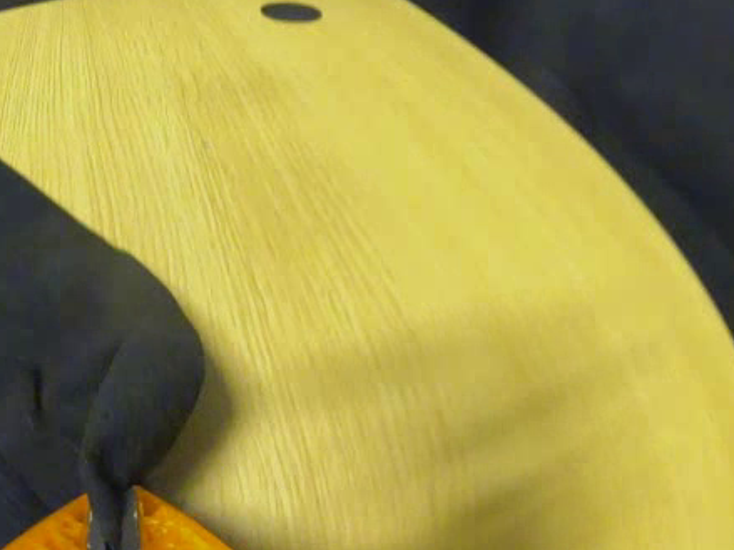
viewer distance to point 129,395: 6.4 inches
point 487,54 vs point 107,162 nearer: point 107,162
depth diff point 539,116 - point 268,532: 9.0 inches
point 499,259 depth: 11.1 inches
3D distance between point 129,395 and point 539,116: 14.4 inches
distance camera to point 298,275: 9.7 inches
